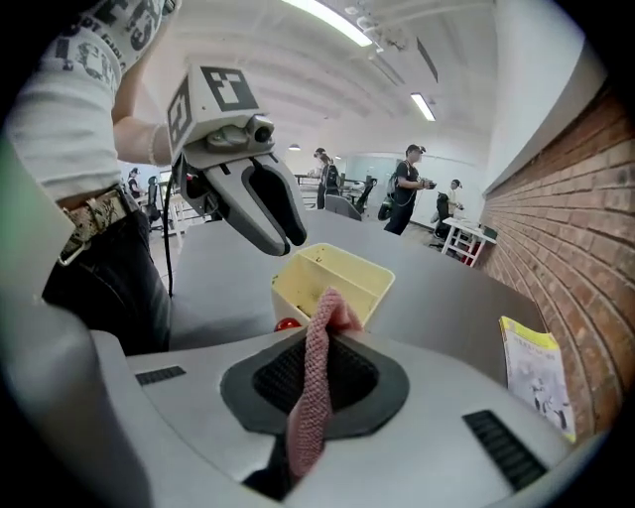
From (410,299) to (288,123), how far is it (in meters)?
5.784

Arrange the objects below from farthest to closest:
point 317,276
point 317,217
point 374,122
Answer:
1. point 374,122
2. point 317,217
3. point 317,276

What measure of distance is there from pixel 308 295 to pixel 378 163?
18.371 feet

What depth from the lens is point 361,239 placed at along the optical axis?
0.567m

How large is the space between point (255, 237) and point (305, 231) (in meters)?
0.054

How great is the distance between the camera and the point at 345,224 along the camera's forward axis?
731mm

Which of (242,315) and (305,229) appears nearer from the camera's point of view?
(305,229)

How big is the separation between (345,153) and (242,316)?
584.9 cm

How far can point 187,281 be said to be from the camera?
26.5 centimetres

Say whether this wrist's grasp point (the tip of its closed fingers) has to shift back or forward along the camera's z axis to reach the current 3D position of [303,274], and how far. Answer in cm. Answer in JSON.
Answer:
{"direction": "forward", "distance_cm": 10.1}

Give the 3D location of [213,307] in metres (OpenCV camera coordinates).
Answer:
(-0.184, 0.096, 0.222)

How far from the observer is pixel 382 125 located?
3874 mm

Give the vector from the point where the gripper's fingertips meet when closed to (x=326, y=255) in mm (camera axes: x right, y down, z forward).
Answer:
(18, -48, 115)

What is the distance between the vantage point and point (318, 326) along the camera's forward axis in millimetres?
86

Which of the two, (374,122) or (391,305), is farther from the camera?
(374,122)

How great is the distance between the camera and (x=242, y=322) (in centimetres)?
20.6

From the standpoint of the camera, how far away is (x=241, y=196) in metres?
0.116

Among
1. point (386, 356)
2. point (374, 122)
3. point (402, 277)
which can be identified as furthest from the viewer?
point (374, 122)

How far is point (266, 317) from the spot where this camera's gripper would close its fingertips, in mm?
150

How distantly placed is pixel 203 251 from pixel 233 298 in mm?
247

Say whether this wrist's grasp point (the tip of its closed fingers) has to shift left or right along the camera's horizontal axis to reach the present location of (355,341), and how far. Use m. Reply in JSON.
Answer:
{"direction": "right", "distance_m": 0.028}

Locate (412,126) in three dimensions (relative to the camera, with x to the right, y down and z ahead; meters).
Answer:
(2.849, -3.863, 3.351)

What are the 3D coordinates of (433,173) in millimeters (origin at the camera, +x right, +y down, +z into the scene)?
(3334, -2323, 3478)

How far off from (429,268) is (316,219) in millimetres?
559

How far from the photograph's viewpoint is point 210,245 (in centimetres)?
41.8

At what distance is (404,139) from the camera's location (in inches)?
144.94
